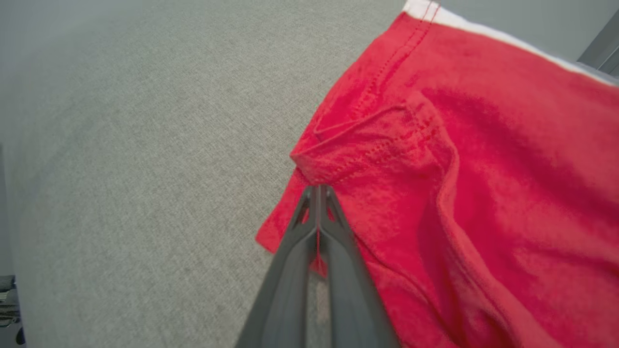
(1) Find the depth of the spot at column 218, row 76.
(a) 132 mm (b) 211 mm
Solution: (b) 211 mm
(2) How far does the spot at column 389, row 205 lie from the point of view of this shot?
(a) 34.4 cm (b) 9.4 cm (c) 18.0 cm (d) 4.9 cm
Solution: (b) 9.4 cm
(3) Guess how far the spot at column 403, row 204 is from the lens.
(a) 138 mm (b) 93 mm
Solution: (b) 93 mm
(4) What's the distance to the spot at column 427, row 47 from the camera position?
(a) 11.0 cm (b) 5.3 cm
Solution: (a) 11.0 cm
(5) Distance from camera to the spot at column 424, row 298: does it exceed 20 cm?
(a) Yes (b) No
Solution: (b) No
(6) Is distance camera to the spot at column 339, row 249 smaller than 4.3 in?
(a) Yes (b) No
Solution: (a) Yes
